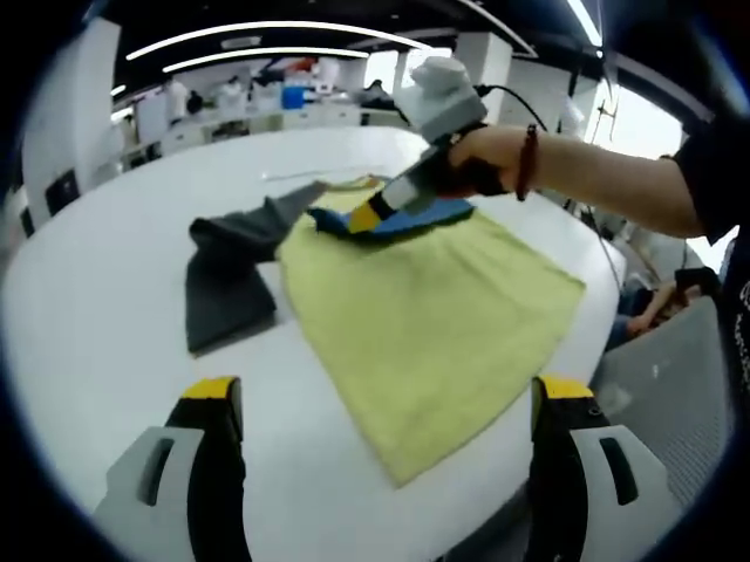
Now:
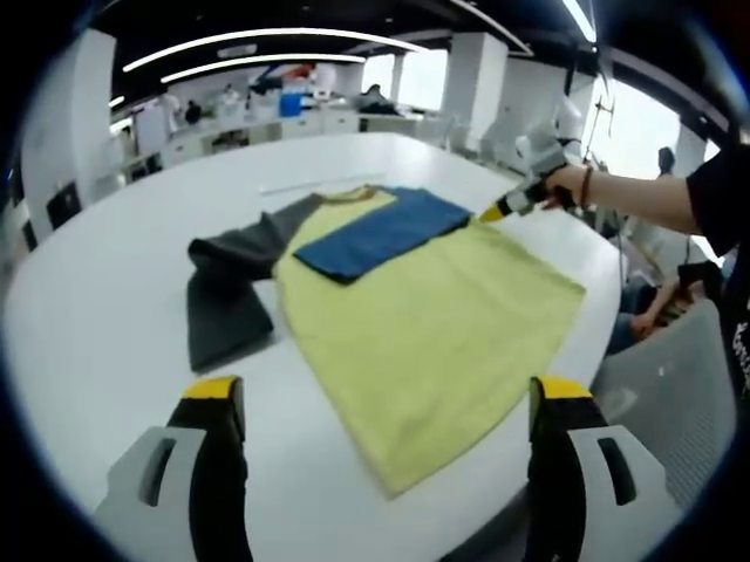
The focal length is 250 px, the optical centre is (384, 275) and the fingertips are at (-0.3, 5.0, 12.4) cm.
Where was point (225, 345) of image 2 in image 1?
[225, 327]
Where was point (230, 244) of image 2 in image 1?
[233, 225]
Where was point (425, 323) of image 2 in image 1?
[428, 310]
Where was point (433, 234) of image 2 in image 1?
[436, 224]
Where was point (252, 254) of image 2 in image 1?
[256, 236]
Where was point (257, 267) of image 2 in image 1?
[260, 249]
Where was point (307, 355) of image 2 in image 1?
[310, 336]
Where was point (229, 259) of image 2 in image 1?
[231, 240]
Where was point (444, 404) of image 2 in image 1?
[446, 393]
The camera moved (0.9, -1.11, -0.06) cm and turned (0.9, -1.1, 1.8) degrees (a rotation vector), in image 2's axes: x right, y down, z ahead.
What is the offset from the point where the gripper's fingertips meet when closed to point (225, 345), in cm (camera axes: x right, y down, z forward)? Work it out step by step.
In image 1: (225, 327)
Lens distortion: too large to triangulate
Depth by eye ≈ 17.8 cm
Right of the camera ≈ -13.8 cm
Down from the camera ≈ 6.1 cm
Offset = (right, down, depth) - fingertips = (-13.8, 6.1, 17.8) - (-0.3, 5.0, 12.4) = (-13.5, 1.1, 5.4) cm
Between the fingers? no
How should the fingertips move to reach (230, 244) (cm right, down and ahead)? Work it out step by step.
In image 1: (233, 225)
Lens distortion: too large to triangulate
Depth by eye ≈ 24.2 cm
Right of the camera ≈ -17.5 cm
Down from the camera ≈ -3.6 cm
Offset = (right, down, depth) - fingertips = (-17.5, -3.6, 24.2) - (-0.3, 5.0, 12.4) = (-17.2, -8.6, 11.8) cm
Between the fingers? no
